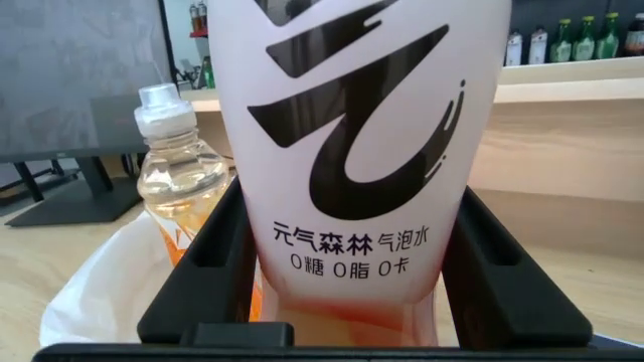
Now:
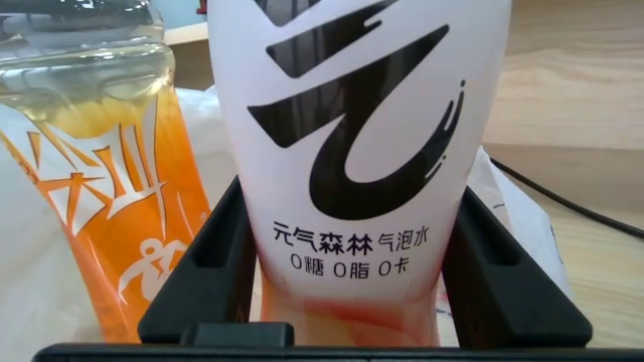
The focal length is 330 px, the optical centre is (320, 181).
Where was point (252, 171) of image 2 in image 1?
on the gripper
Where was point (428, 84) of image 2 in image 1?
on the gripper
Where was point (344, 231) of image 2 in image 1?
moved
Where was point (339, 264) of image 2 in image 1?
moved
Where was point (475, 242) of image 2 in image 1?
on the gripper
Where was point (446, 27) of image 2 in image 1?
on the gripper
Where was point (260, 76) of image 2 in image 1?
on the gripper
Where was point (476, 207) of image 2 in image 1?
on the gripper
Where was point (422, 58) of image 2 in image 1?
on the gripper
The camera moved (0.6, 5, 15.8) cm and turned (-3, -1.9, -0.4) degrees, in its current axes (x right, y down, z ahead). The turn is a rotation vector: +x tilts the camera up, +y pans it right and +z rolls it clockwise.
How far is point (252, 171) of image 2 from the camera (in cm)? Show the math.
Same point in image 1: it moves with the camera, so can't triangulate
Depth by eye ≈ 7.6 cm
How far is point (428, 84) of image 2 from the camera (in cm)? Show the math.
Same point in image 1: it moves with the camera, so can't triangulate
Depth by eye ≈ 6.0 cm
